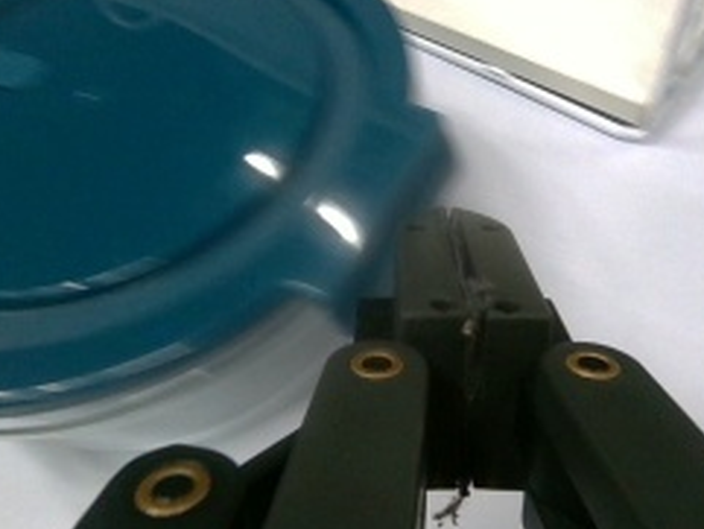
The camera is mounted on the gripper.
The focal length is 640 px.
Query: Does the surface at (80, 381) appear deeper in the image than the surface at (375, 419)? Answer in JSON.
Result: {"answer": true}
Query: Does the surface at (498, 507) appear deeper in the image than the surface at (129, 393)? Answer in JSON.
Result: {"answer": true}
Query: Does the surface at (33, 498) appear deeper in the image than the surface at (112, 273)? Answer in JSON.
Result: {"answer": true}
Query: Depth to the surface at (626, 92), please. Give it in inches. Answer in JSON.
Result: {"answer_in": 7.8}
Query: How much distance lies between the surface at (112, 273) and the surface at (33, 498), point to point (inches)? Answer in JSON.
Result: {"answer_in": 3.8}
